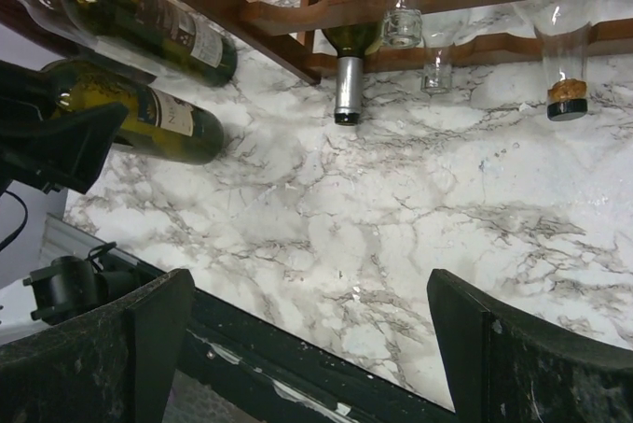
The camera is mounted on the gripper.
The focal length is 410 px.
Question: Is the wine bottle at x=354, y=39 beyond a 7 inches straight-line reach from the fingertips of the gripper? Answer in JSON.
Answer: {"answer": true}

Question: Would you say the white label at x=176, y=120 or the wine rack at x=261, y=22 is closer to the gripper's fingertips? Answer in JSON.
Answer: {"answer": "wine rack"}

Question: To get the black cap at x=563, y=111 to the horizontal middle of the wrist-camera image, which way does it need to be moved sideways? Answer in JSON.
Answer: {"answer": "left"}

